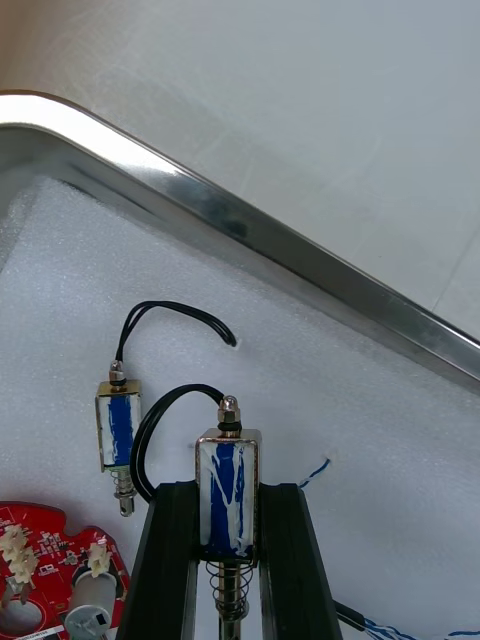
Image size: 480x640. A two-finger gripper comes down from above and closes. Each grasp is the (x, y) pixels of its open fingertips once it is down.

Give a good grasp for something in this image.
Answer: [[66, 383], [189, 467]]

